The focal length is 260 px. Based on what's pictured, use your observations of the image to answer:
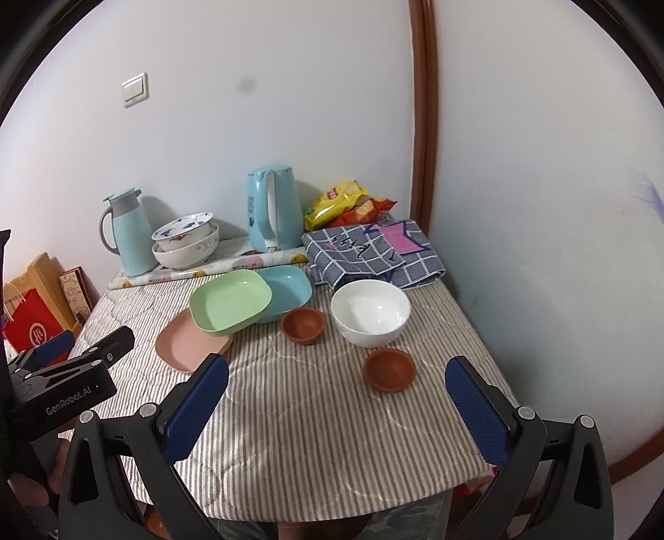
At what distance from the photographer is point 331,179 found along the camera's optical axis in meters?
0.69

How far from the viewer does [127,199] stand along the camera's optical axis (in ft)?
1.59

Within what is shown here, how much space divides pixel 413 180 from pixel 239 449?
0.79 metres

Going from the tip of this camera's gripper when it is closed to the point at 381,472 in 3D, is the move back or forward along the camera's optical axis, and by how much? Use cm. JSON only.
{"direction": "forward", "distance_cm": 11.4}

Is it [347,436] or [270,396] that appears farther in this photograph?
[270,396]

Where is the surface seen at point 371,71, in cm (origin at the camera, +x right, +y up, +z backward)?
(9.5, 57.9, -51.9)

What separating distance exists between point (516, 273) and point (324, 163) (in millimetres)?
559

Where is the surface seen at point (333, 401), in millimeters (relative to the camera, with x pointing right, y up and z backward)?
(-6, -163, -326)

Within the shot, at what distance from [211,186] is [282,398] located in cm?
60.0

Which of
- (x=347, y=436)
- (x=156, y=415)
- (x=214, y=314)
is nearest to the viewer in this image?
(x=156, y=415)

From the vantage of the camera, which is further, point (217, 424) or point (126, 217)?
point (126, 217)

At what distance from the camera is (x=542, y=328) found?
1.169ft

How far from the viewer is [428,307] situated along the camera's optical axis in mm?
467

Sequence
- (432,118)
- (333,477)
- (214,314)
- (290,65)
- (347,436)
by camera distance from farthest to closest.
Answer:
1. (432,118)
2. (290,65)
3. (214,314)
4. (347,436)
5. (333,477)

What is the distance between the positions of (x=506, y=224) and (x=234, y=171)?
0.68 meters

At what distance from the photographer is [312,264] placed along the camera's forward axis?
1.757 feet

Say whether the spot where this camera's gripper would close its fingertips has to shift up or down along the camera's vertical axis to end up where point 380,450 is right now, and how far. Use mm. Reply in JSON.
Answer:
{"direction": "down", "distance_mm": 171}

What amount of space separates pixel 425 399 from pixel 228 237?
68.2 cm

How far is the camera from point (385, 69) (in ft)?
1.70

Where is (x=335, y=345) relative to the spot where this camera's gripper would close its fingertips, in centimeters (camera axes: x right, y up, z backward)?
(-0.4, -6.4, -27.6)

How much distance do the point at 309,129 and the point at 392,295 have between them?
49.6 cm

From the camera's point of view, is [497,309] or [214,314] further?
[497,309]

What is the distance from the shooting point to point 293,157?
2.089ft

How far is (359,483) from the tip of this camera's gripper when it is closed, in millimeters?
227

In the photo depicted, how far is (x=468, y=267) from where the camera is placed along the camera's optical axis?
0.59 meters

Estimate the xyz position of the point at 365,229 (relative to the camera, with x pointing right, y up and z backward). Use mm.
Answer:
(63, 119, -560)

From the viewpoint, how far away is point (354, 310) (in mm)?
430
